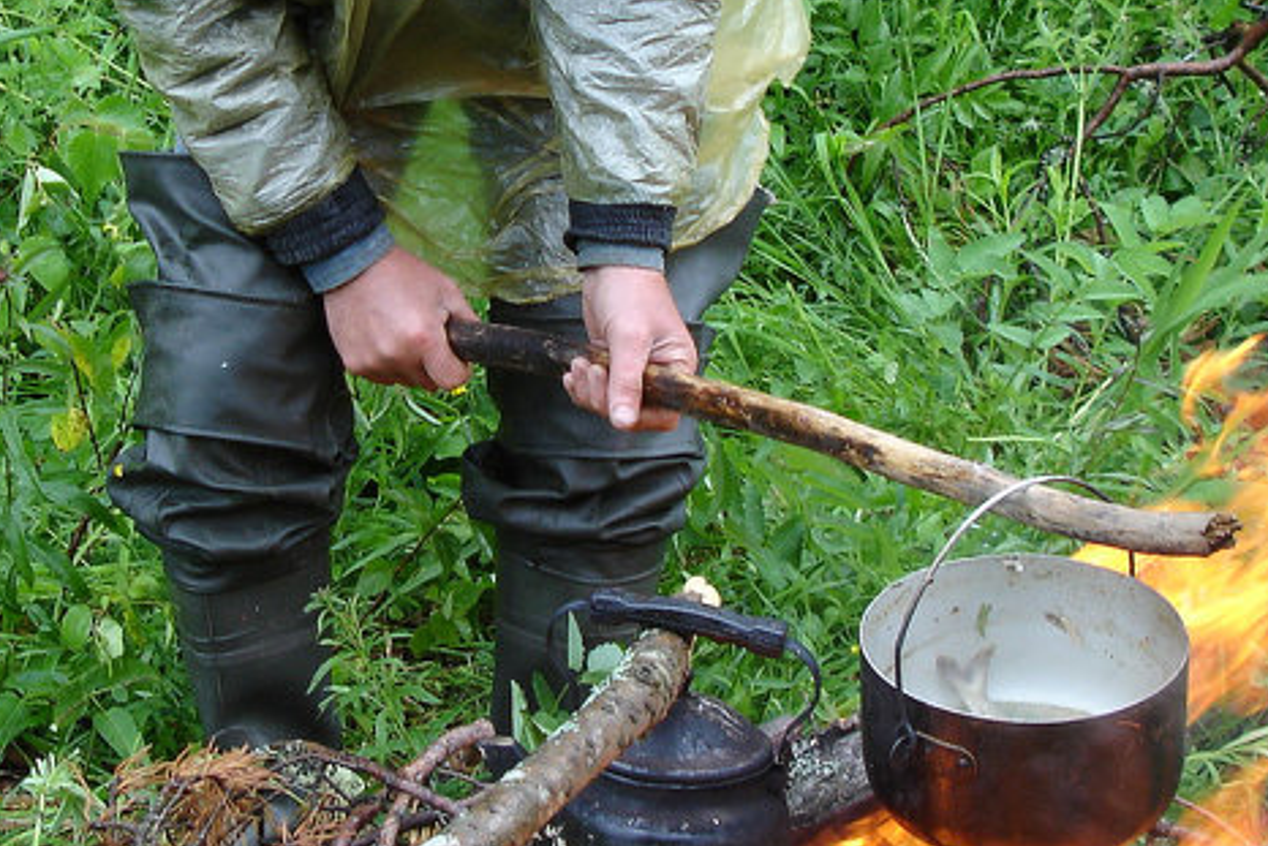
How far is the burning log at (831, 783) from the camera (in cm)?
304.1
